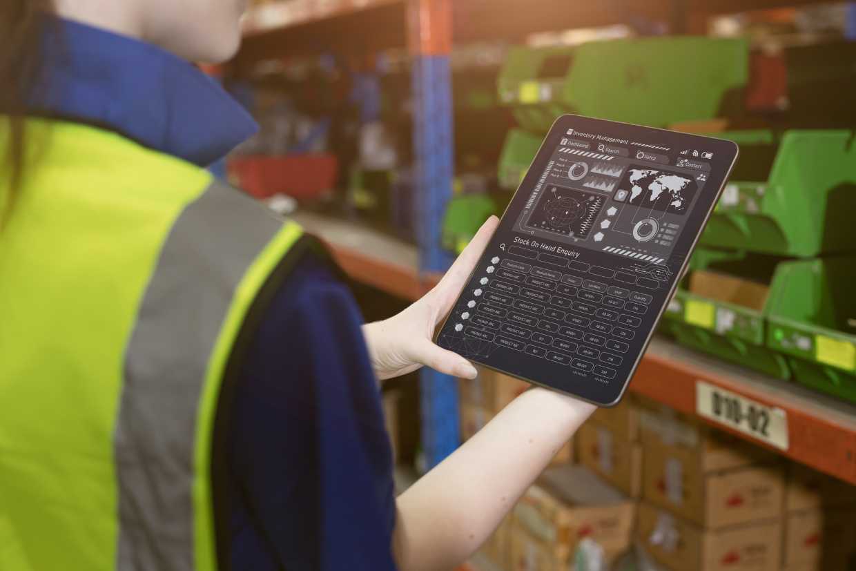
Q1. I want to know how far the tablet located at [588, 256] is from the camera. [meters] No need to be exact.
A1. Close to 1.33 m.

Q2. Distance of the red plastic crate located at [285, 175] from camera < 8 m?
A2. Yes.

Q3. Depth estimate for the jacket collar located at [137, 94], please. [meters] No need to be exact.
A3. Maybe 1.16 m.

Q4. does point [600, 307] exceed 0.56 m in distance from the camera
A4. Yes.

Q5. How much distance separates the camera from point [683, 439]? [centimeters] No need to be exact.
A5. It's roughly 219 cm from the lens.

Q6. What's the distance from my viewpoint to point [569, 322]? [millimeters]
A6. It's roughly 1302 mm from the lens.

